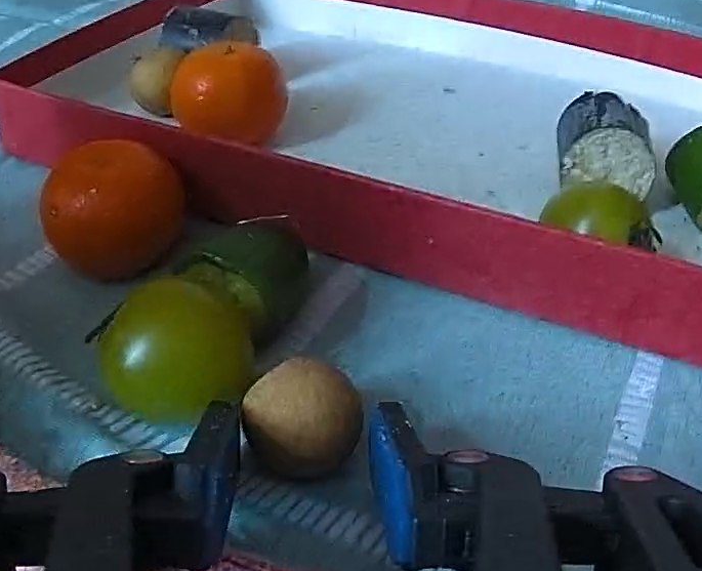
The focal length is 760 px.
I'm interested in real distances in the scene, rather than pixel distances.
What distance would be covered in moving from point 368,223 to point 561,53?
0.183 m

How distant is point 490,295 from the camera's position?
0.211 metres

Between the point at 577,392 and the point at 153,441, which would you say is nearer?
the point at 153,441

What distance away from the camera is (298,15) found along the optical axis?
1.268ft

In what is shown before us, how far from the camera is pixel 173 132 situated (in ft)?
0.739

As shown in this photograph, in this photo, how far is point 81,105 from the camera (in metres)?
0.237

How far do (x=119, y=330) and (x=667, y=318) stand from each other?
0.447ft

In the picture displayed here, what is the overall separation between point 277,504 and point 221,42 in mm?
185

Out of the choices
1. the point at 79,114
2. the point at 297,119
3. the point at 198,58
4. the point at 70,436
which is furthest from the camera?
the point at 297,119

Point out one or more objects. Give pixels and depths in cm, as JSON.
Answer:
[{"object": "dark green cucumber chunk", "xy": [255, 269], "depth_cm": 18.6}, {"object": "dimpled orange mandarin", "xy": [112, 209], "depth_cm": 20.5}, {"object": "shallow red cardboard box", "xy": [619, 320], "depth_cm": 19.6}]

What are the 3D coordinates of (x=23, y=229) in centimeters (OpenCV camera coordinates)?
(-11.0, -1.8, 24.1)

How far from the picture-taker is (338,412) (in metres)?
0.145

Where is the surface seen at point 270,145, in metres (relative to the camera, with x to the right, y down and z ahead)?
(-0.030, -0.053, 0.285)

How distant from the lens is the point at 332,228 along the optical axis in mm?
220

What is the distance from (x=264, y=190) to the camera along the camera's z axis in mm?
224

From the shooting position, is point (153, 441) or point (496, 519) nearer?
point (496, 519)

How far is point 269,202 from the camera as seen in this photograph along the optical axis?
0.226 meters

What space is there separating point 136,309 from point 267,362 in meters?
0.041
